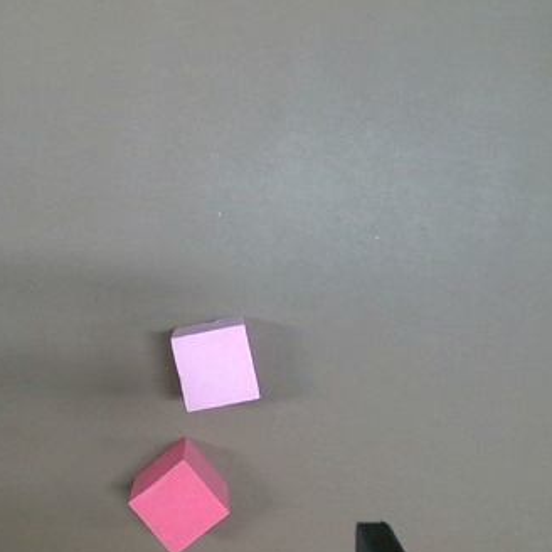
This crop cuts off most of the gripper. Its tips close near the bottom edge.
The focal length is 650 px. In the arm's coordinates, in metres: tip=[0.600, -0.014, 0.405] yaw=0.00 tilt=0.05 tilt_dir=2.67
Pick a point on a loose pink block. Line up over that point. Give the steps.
Loose pink block: at (214, 366)
Spot straight below the gripper: (212, 330)
Gap right in the picture ~ 0.001 m
Gap up in the picture ~ -0.028 m
Picture right, in the arm's axes = (cos(yaw), sin(yaw)) = (cos(0.00), sin(0.00)) = (1.000, 0.000)
Picture up, in the arm's axes = (-sin(yaw), cos(yaw)) = (0.000, 1.000)
Move = gap right * picture right + gap up * picture up = 0.001 * (1.000, 0.000) + (-0.028) * (0.000, 1.000) = (0.001, -0.028) m
Target = tip + move = (0.600, -0.014) + (0.001, -0.028) = (0.601, -0.042) m
Distance to move = sqrt(0.001**2 + (-0.028)**2) = 0.028 m
Lined up before moving (within 0.02 m)? 0.028 >= 0.02, so no
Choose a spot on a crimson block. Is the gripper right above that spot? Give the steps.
Crimson block: at (179, 497)
Spot straight below the gripper: (212, 330)
Gap right in the picture ~ -0.028 m
Gap up in the picture ~ -0.135 m
Picture right, in the arm's axes = (cos(yaw), sin(yaw)) = (cos(0.00), sin(0.00)) = (1.000, 0.000)
Picture up, in the arm's axes = (-sin(yaw), cos(yaw)) = (0.000, 1.000)
Move = gap right * picture right + gap up * picture up = -0.028 * (1.000, 0.000) + (-0.135) * (0.000, 1.000) = (-0.028, -0.135) m
Target = tip + move = (0.600, -0.014) + (-0.028, -0.135) = (0.572, -0.149) m
Distance to move = sqrt((-0.028)**2 + (-0.135)**2) = 0.138 m
Lined up (within 0.02 m)? 0.138 >= 0.02, so no
